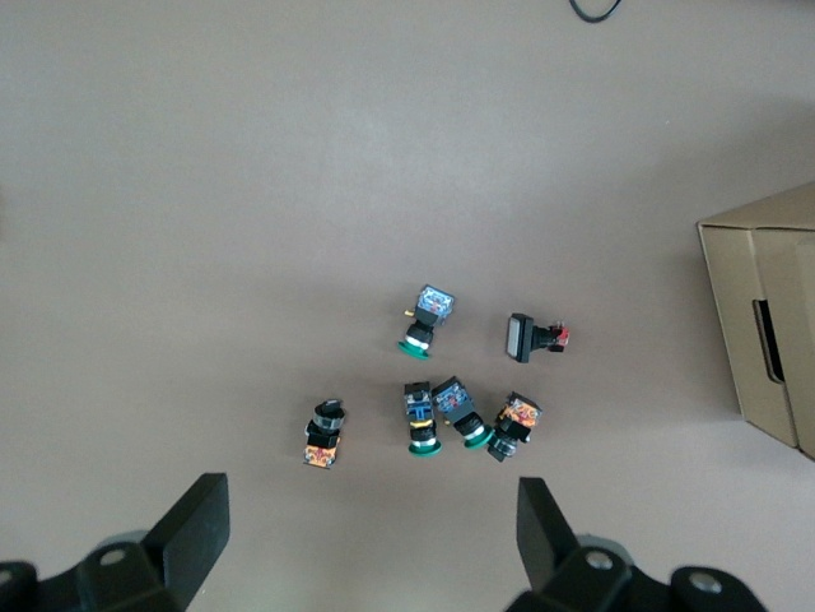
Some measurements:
**How far vertically does the cardboard box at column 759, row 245 sit from the gripper's forward line, in the gripper's own frame?**
3.3 inches up in the tool frame.

**Along the gripper's pointing direction, would the cardboard box lie beyond a 7 inches advance?**
yes

**Sideways distance, fingertips to the cardboard box?**
13.0 inches to the right, more or less.

